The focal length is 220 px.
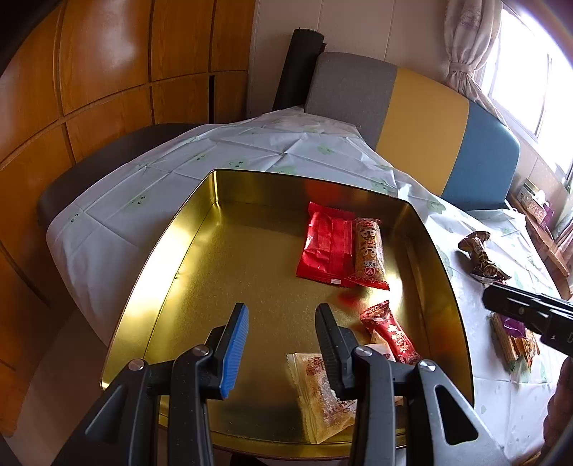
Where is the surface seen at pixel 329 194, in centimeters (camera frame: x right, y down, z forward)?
(6.2, -7.2, 27.5)

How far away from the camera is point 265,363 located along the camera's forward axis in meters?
0.16

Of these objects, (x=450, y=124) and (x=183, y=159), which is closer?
(x=183, y=159)

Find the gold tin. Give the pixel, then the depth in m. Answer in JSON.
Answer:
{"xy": [186, 251], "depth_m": 0.228}

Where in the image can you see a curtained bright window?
[519, 64]

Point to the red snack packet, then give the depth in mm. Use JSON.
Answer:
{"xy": [391, 334], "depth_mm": 160}

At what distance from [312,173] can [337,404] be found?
1.172 feet

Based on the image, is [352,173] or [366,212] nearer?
[366,212]

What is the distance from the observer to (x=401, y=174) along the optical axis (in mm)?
438

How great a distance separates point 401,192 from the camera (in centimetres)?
36.8

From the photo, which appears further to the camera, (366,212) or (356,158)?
(356,158)

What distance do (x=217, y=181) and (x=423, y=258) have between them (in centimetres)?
27.3

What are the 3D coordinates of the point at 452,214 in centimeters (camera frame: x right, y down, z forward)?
(33.9, -7.1, 33.6)

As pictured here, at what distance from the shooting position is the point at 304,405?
0.417 feet

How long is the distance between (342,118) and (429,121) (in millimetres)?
408

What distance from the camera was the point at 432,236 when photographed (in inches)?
11.71

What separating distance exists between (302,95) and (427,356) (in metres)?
1.15

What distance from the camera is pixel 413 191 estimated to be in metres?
0.39

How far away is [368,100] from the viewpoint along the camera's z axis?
0.75 m

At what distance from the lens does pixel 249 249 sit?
241 millimetres
